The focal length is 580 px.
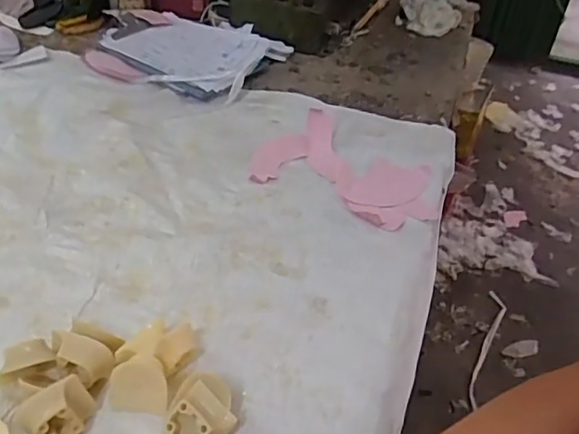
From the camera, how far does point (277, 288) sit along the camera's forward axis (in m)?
0.534

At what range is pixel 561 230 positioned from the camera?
1.728m

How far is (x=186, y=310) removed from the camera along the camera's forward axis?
1.660 ft

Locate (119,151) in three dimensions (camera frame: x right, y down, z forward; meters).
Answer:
(-0.192, -0.073, 0.651)

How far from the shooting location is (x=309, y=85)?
829mm

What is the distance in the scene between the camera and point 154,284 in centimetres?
52.2

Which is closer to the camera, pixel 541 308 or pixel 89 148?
pixel 89 148

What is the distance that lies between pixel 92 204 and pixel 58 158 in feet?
0.287

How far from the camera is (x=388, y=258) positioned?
580 mm

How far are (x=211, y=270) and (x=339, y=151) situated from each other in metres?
0.239

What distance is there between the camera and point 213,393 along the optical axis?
16.18 inches

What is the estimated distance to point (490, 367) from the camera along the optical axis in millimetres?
1334

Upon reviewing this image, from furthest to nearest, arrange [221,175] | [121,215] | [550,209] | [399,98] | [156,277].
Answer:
[550,209], [399,98], [221,175], [121,215], [156,277]

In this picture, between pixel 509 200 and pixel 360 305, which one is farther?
pixel 509 200

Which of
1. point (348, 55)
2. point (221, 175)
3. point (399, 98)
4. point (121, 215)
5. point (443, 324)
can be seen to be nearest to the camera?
point (121, 215)

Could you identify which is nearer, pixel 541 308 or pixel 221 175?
pixel 221 175

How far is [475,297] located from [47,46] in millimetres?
1154

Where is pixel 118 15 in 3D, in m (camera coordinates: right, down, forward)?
(-0.262, -0.307, 0.891)

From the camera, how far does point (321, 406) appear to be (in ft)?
1.462

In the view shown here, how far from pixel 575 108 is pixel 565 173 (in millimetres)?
549

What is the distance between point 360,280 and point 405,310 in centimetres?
5.1

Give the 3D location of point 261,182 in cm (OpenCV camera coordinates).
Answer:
(-3.1, -3.8, 64.1)

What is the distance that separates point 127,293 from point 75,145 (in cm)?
22.9
